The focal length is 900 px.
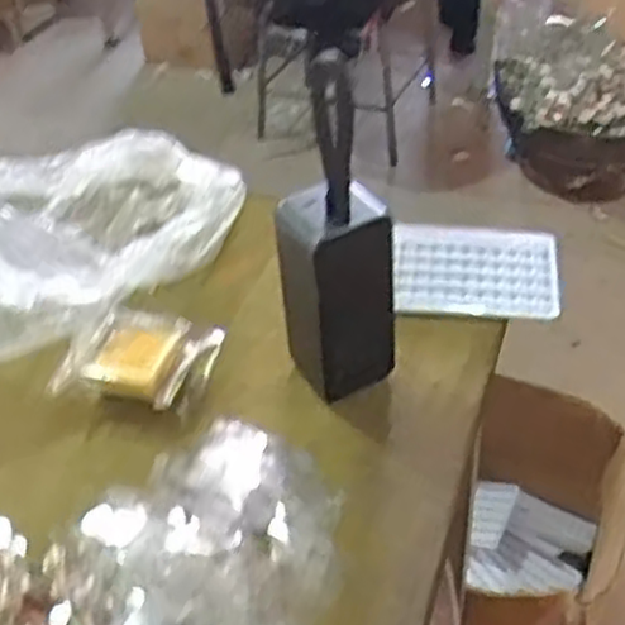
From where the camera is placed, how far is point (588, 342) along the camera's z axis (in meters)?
1.54

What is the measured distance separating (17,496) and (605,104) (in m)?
1.45

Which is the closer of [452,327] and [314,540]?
[314,540]

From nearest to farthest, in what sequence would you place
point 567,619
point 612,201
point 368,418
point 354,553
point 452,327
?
point 354,553 < point 368,418 < point 452,327 < point 567,619 < point 612,201

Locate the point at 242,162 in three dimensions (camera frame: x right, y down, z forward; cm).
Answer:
(-16.7, -35.8, 214.0)

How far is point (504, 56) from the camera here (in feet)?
5.87

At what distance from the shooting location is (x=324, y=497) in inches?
19.70

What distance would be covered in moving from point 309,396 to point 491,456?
2.183 ft

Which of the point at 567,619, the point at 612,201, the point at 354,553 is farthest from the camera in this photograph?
the point at 612,201

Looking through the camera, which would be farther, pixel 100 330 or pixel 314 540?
pixel 100 330

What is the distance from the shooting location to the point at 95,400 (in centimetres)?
56.2

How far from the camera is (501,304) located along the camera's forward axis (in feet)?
2.02

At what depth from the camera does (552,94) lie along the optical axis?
1.70m

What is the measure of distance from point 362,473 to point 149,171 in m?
0.34

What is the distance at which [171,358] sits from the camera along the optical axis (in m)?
0.53

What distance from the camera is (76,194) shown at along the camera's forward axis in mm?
678

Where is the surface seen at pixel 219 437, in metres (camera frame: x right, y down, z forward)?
(-0.055, 0.073, 0.537)

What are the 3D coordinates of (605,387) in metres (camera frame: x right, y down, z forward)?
(0.482, 0.124, 1.477)

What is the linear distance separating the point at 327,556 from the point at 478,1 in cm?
201.6

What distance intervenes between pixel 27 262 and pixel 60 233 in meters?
0.03

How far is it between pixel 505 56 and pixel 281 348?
4.488 feet

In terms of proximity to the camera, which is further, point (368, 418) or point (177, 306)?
point (177, 306)

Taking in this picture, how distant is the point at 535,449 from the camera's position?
114.3 cm
